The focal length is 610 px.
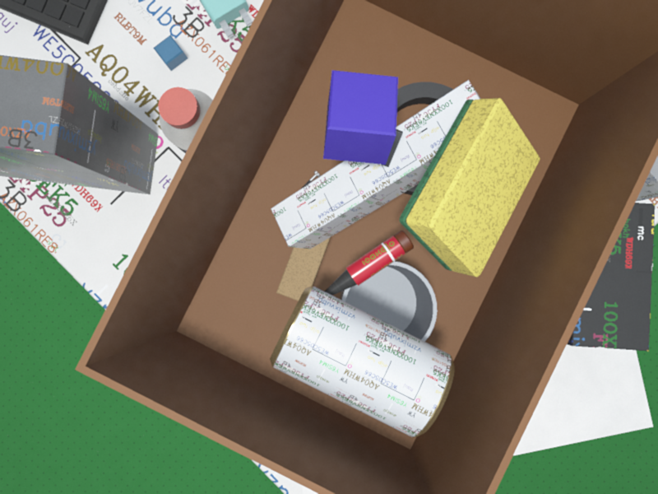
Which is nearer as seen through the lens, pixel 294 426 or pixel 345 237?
pixel 294 426

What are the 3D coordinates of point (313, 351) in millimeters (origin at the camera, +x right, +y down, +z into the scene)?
(-10, 72, 418)

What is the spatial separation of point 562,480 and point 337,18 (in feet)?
3.248

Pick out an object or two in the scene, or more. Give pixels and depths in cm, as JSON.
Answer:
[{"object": "box", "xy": [368, 181], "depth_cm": 49.7}, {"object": "can", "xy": [364, 362], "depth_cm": 41.7}, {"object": "block", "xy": [360, 117], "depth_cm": 41.6}]

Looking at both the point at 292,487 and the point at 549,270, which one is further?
the point at 292,487

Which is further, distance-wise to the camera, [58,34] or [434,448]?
[58,34]

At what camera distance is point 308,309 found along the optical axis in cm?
42.4

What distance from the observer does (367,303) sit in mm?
583

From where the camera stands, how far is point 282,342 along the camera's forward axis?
16.53 inches

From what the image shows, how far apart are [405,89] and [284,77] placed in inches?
4.92

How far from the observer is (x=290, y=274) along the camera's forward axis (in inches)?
22.36

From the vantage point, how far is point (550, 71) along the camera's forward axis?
55.6 cm

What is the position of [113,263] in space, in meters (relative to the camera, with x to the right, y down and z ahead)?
(-0.211, 0.016, 0.594)

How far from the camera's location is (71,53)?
1.976 feet

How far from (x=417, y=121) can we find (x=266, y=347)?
10.13 inches

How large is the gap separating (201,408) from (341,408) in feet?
0.699

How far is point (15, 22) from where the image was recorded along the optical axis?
1.981 feet

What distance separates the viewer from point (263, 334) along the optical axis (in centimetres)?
58.6
